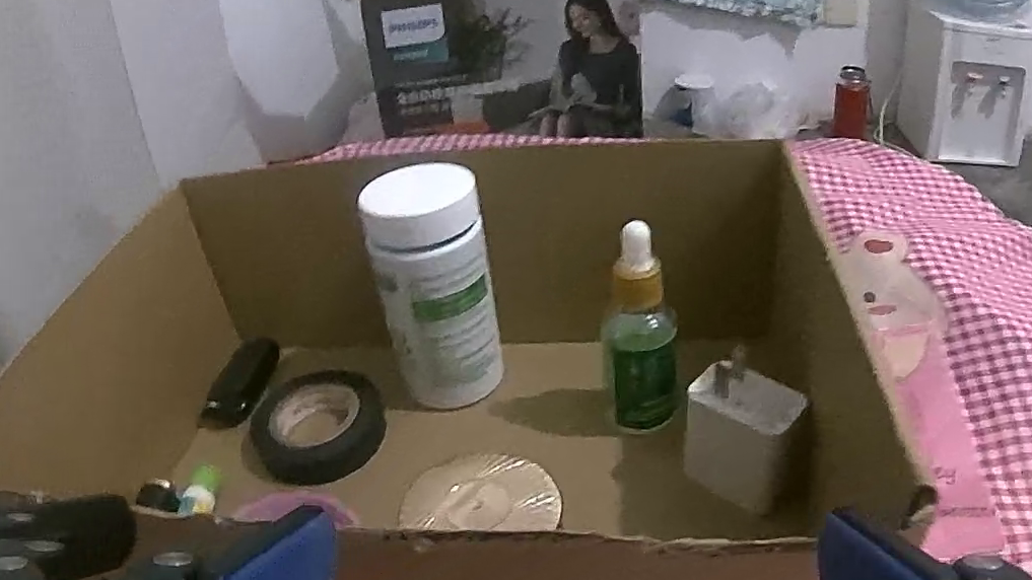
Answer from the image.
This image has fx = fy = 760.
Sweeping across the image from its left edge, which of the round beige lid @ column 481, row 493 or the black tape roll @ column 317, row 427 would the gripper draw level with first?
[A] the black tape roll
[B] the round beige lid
[A]
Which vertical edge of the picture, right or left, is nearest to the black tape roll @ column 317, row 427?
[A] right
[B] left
[B]
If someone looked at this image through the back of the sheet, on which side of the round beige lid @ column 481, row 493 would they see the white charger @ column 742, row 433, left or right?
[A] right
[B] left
[B]
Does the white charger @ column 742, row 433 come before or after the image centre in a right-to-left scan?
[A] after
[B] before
[B]
